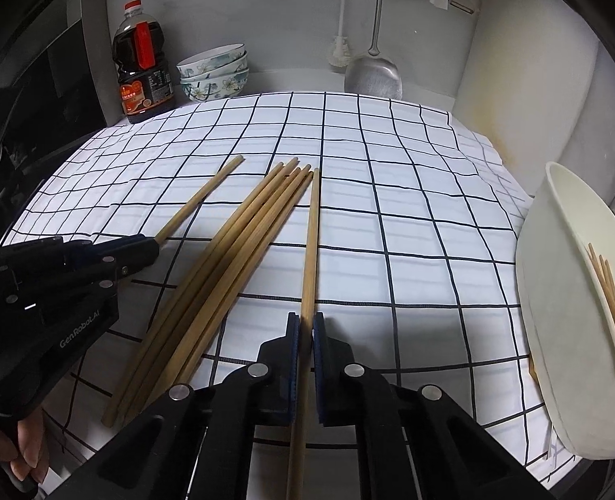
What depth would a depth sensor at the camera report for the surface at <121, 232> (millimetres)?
169
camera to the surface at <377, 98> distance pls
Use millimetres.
309
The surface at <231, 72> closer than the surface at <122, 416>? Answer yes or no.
no
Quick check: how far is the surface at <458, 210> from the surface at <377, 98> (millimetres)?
221
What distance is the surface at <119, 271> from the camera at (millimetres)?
114
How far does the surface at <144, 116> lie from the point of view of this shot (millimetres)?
332
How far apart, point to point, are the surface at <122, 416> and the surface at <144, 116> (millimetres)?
461
